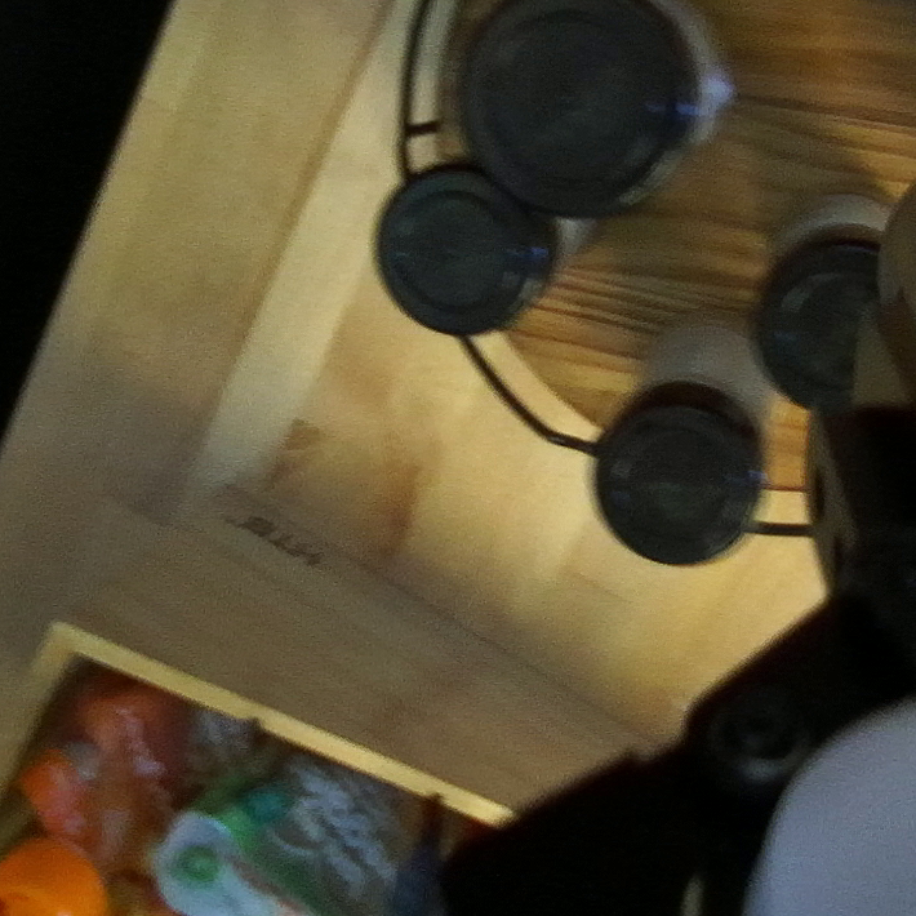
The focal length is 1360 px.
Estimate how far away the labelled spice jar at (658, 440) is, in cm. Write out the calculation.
Actual span: about 4.1 cm
Endpoints: (600, 436), (763, 448)
Span in pixels = sqrt((763 - 600)^2 + (448 - 436)^2) = 163 px
Depth = focal length * actual span / span in pixels = 1360 * 4.1 / 163 = 34.2 cm
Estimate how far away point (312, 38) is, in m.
0.47
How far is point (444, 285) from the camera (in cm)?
34.1
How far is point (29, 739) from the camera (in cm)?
41.2
